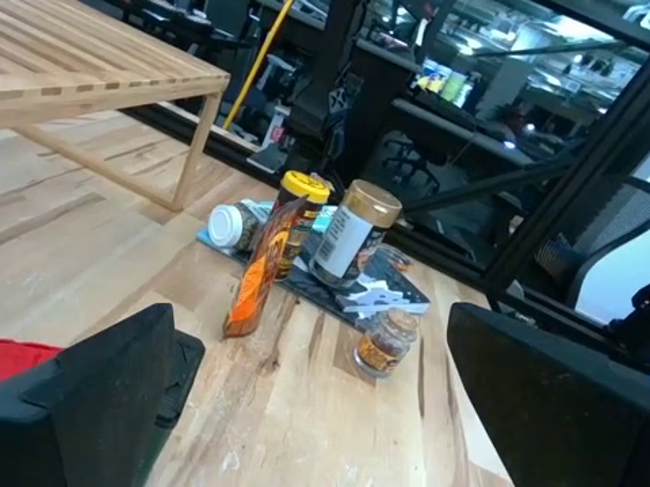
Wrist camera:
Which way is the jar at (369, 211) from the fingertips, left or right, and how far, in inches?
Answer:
3.8 in to the right.
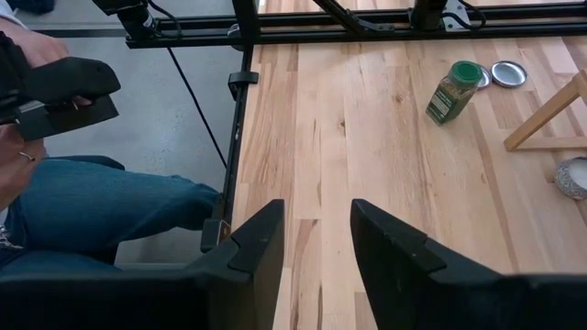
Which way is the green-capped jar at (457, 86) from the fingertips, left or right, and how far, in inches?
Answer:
9.2 in to the right.
